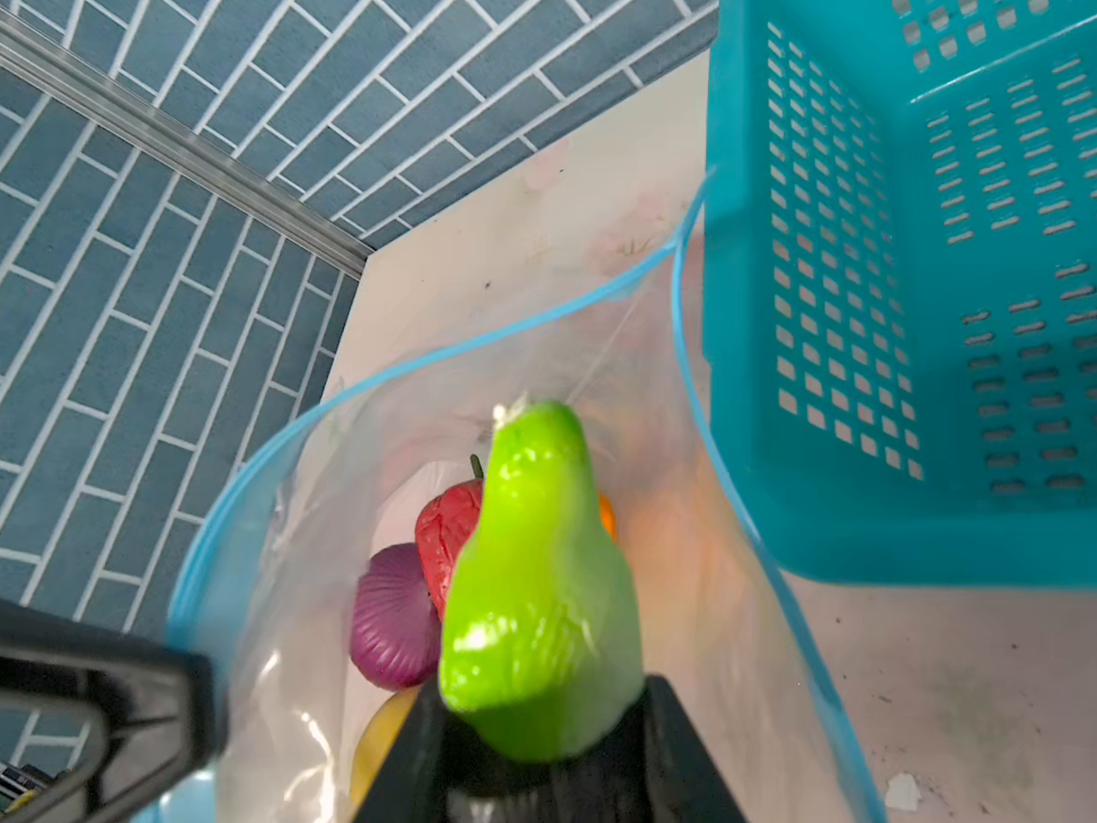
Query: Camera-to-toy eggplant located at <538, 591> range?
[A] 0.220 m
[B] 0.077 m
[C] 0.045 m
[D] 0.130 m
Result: B
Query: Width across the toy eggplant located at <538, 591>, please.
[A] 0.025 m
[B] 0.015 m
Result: A
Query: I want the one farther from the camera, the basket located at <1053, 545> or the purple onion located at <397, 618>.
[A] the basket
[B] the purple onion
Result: B
